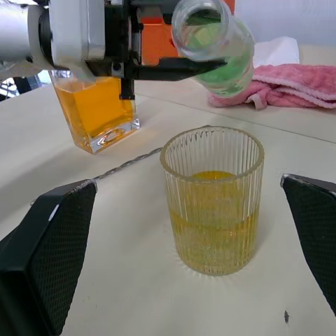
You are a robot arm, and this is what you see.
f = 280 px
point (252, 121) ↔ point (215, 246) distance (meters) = 0.251
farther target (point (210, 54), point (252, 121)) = point (252, 121)
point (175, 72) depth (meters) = 0.217
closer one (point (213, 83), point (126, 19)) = point (126, 19)
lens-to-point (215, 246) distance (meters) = 0.192
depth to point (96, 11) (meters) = 0.180
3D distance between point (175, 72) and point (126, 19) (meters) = 0.052
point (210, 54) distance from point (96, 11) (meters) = 0.085
